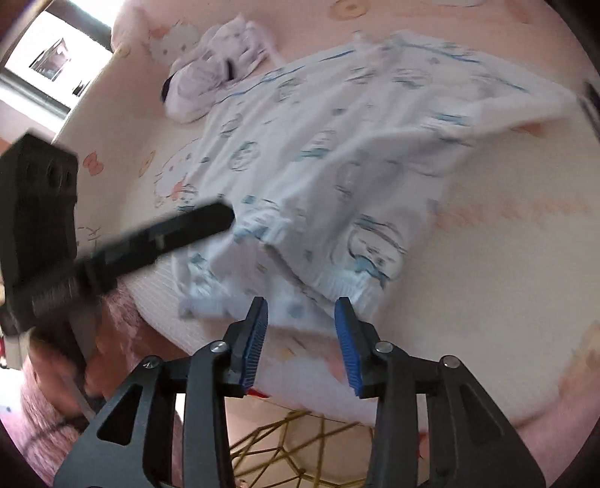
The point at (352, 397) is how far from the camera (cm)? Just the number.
15.1
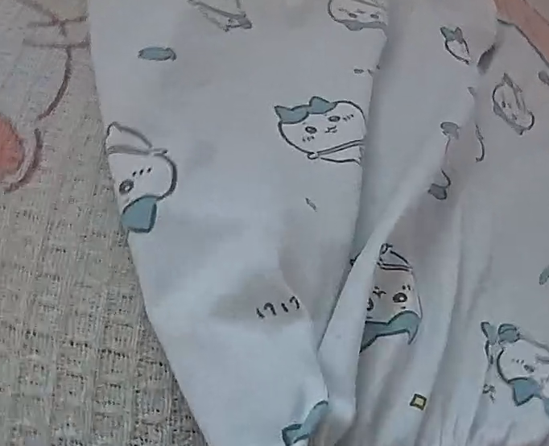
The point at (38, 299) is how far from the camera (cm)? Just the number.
13.5
